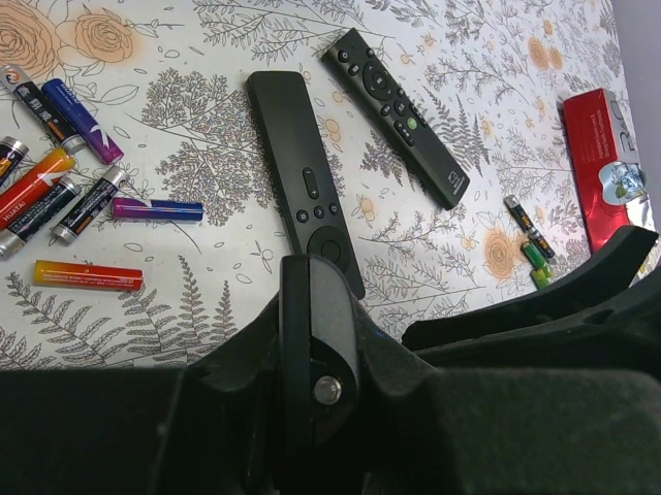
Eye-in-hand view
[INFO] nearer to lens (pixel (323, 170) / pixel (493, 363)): Pixel (493, 363)
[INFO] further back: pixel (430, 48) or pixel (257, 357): Pixel (430, 48)
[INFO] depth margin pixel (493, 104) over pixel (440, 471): 36 centimetres
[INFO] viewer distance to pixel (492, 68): 40 centimetres
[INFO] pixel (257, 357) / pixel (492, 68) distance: 42 centimetres
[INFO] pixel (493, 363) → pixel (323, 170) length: 15 centimetres
